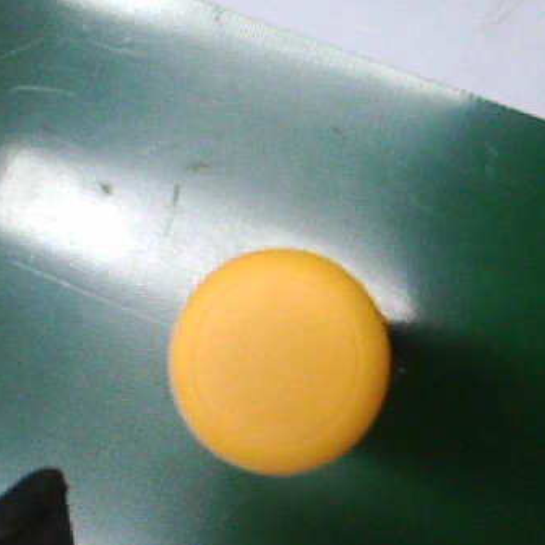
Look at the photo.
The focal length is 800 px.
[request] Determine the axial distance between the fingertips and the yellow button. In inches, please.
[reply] 0.5 inches more.
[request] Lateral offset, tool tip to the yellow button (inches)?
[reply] Close to 0.4 inches to the left.
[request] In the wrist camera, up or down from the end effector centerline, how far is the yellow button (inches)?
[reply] About 0.9 inches up.
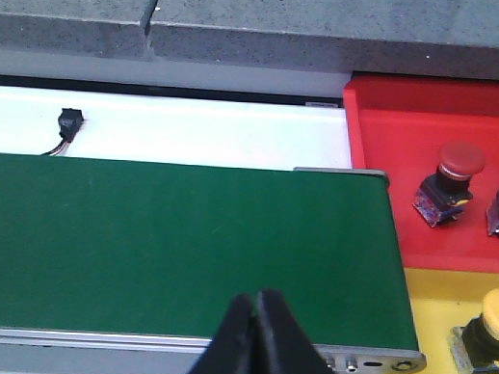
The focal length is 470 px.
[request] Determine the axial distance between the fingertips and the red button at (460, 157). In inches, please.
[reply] 11.2 inches more.
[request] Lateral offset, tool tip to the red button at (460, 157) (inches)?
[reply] Close to 6.6 inches to the right.
